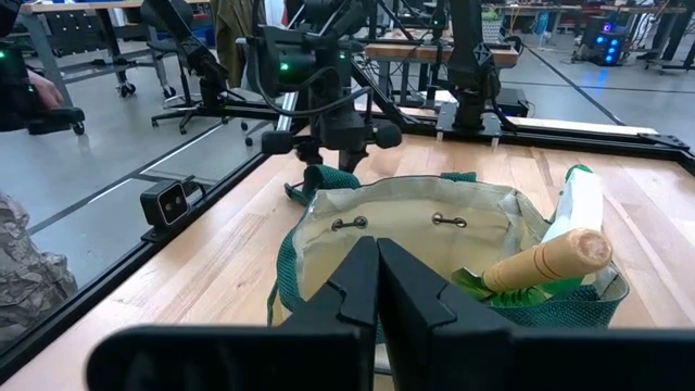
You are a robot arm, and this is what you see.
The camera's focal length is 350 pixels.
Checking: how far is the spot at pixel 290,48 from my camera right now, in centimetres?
38 centimetres
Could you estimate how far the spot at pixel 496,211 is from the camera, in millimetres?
230 millimetres
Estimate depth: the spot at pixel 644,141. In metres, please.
0.65 metres
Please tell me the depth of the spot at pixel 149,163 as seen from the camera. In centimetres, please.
245 centimetres
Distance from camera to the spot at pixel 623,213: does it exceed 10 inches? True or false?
True
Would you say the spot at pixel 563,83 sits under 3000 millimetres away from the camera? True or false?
False
